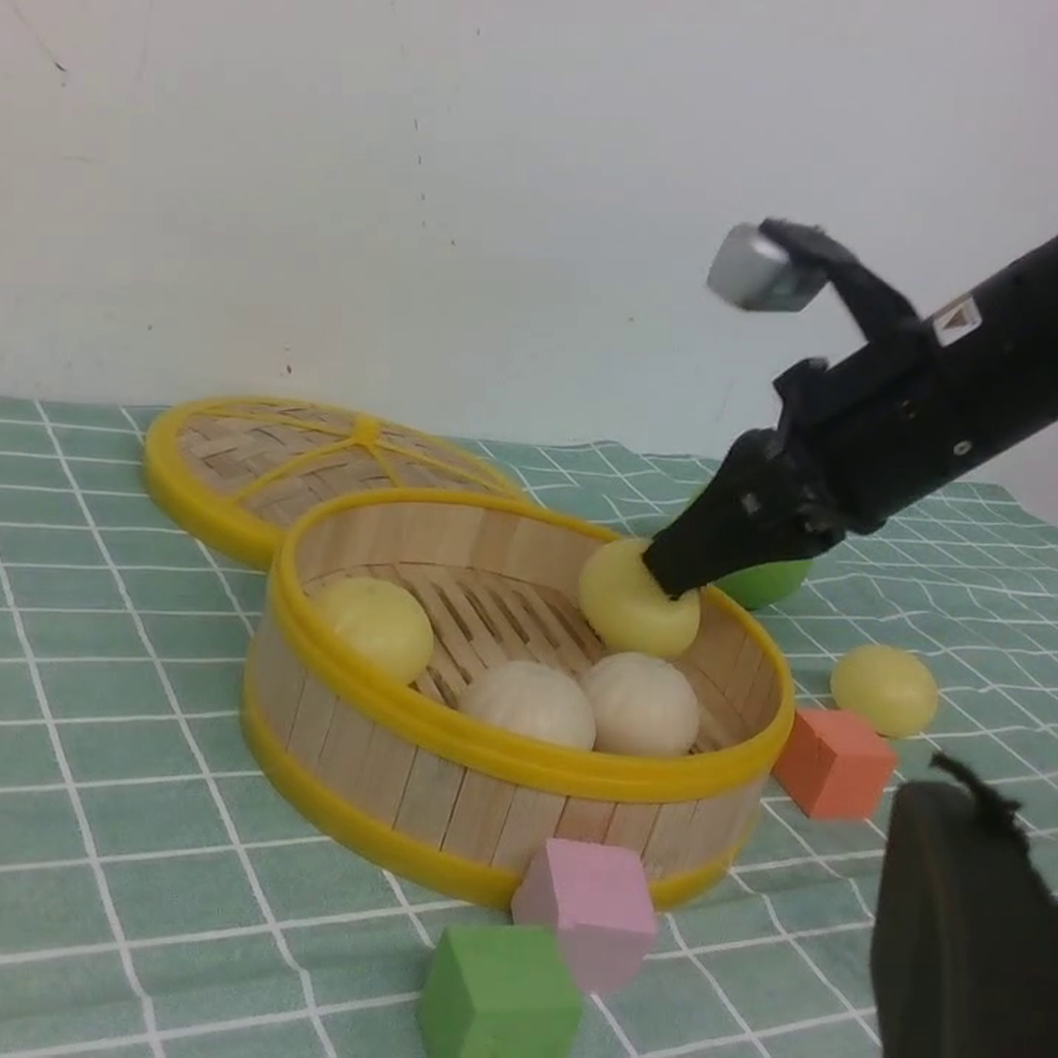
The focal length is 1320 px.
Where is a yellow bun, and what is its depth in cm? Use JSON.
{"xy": [647, 622], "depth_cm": 58.9}
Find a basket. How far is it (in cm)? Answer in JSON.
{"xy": [249, 457], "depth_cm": 69.5}
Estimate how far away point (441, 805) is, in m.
0.45
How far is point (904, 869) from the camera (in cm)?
10.8
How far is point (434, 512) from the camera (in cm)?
61.8
